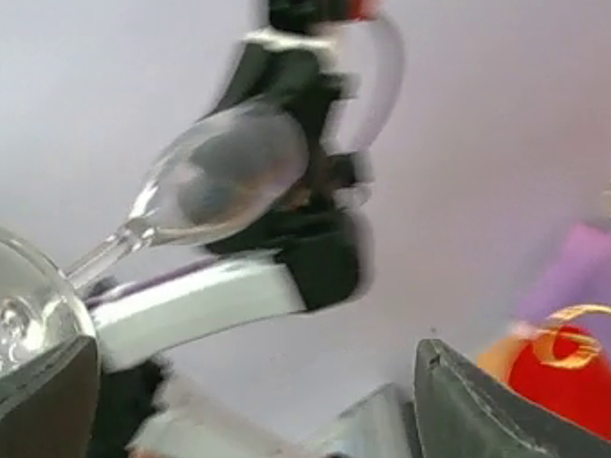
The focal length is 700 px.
In this image, is the spot at (314, 121) over 19 centimeters away from the camera? Write 1 for yes and 0 for no.
Answer: 1
In this image, is the spot at (491, 287) over 200 centimeters away from the camera? Write 1 for yes and 0 for no.
Answer: 0
In this image, is the spot at (282, 264) over 40 centimeters away from the camera? Write 1 for yes and 0 for no.
Answer: 1
In this image, is the spot at (303, 91) over 24 centimeters away from the camera? Write 1 for yes and 0 for no.
Answer: 1
In this image, is the spot at (305, 390) over 50 centimeters away from the camera? Write 1 for yes and 0 for no.
Answer: 1
